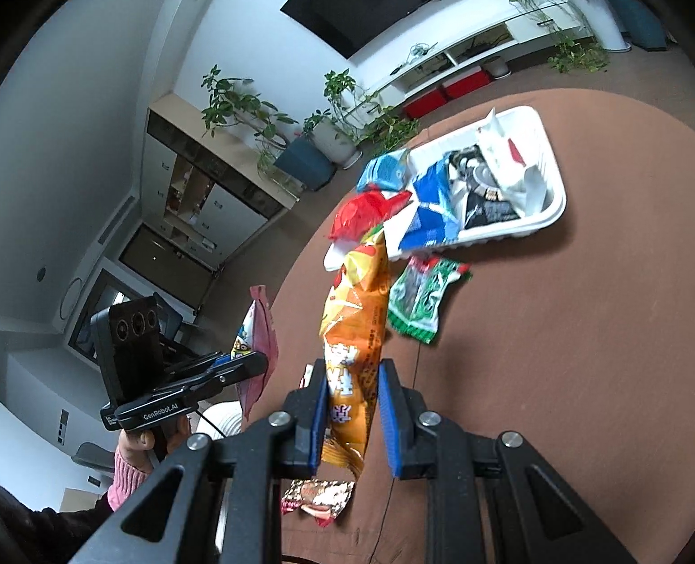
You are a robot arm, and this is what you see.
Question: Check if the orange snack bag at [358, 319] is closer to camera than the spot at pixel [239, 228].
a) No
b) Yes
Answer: b

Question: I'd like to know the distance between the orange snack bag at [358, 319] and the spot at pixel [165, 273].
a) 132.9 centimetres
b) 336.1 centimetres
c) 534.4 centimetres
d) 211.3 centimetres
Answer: c

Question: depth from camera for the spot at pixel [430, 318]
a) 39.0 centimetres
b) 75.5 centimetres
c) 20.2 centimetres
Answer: c

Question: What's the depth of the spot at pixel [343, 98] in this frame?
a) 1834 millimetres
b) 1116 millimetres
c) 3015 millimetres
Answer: a

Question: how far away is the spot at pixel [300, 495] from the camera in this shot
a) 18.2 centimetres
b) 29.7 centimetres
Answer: a

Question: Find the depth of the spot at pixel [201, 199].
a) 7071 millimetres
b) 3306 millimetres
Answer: b

